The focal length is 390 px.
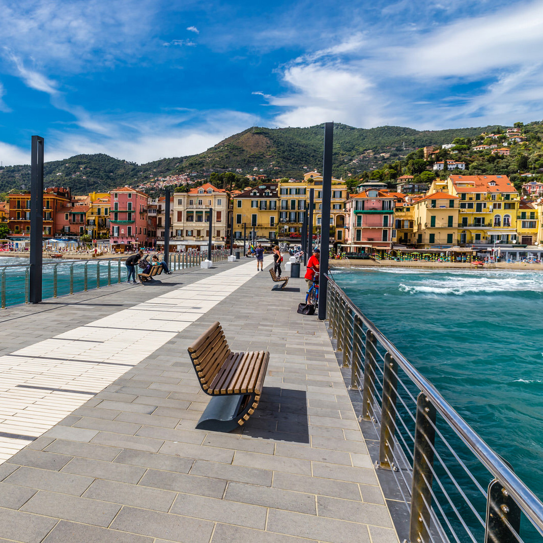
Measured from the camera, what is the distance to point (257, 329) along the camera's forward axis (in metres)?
7.43

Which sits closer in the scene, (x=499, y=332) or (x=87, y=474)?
(x=87, y=474)

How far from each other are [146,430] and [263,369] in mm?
1156

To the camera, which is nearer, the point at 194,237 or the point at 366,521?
the point at 366,521

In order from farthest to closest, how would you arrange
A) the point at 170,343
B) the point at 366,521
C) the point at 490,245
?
the point at 490,245
the point at 170,343
the point at 366,521

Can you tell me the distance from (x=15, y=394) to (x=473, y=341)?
12.9 meters

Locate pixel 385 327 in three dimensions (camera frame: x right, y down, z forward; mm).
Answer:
(4172, 2067, 14234)

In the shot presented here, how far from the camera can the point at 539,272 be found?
50.1m

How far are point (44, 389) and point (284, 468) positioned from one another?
9.51 feet

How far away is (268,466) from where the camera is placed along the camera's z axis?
9.52 feet

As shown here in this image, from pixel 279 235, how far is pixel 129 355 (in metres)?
65.0

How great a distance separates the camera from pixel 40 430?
3336mm

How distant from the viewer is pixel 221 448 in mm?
3139

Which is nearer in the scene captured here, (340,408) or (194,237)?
(340,408)

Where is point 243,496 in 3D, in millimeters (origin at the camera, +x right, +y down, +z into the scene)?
(-186, 1466, 2535)

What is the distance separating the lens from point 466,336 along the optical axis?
44.9 ft

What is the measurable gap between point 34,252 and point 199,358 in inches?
305

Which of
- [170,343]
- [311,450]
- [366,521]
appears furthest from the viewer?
[170,343]

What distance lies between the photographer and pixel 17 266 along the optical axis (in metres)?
8.58

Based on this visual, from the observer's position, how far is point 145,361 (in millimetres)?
5344

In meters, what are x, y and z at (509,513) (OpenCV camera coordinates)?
(0.78, 0.80, 1.28)

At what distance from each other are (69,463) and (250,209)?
71439 millimetres

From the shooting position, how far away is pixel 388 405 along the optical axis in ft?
9.62
